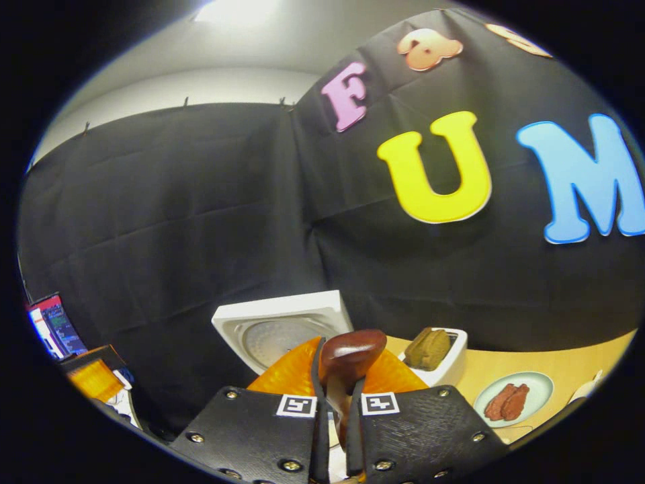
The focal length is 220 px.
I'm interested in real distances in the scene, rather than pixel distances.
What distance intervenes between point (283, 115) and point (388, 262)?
3.577 ft

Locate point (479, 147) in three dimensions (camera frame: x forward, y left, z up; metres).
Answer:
(0.351, -0.356, 0.251)

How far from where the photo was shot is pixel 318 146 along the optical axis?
878mm

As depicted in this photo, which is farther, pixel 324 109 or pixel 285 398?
pixel 324 109

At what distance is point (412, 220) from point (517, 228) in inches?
11.70

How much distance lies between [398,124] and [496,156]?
308 millimetres

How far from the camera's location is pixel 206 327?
86.1cm

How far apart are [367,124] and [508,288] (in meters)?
0.692

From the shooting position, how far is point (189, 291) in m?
0.851

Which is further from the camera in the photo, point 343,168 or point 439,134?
point 343,168

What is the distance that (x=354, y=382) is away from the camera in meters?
0.082

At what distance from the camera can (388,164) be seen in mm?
585

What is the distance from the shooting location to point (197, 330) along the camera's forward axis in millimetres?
842

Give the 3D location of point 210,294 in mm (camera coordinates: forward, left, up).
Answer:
(859, 512, -264)

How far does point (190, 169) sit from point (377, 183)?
88.6 centimetres

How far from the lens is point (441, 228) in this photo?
49.0cm

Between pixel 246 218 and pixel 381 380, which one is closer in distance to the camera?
pixel 381 380

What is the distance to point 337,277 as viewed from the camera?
916 millimetres

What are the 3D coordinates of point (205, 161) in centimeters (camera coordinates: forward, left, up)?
(89.7, 59.0, 45.6)

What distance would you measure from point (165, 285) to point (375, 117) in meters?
1.155

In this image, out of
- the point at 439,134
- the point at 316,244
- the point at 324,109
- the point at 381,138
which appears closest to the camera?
the point at 439,134

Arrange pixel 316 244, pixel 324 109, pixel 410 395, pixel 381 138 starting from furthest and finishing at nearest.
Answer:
pixel 316 244 → pixel 324 109 → pixel 381 138 → pixel 410 395

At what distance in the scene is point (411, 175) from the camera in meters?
0.528
